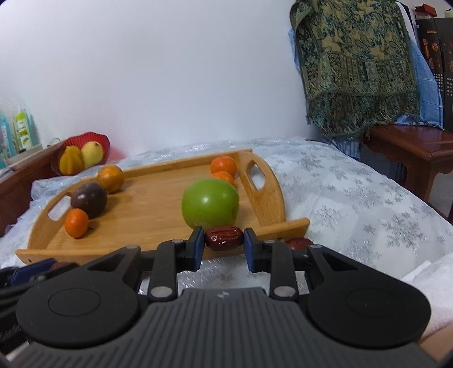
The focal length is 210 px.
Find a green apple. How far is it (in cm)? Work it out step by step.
Position in the image: (209, 203)
Endpoints: (181, 209), (238, 197)
Size in pixels = sqrt((238 - 181)^2 + (209 - 197)^2) = 58 px
Real size ≈ 5.9 cm
Distance from the camera = focal length * real size / size in pixels = 210 * 5.9 / 58 = 21.4 cm
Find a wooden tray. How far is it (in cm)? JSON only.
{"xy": [143, 215], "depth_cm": 27.6}
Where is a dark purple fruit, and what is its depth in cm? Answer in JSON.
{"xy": [90, 197], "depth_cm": 26.7}
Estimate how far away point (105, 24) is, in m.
0.531
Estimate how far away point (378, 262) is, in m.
0.161
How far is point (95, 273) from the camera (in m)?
0.059
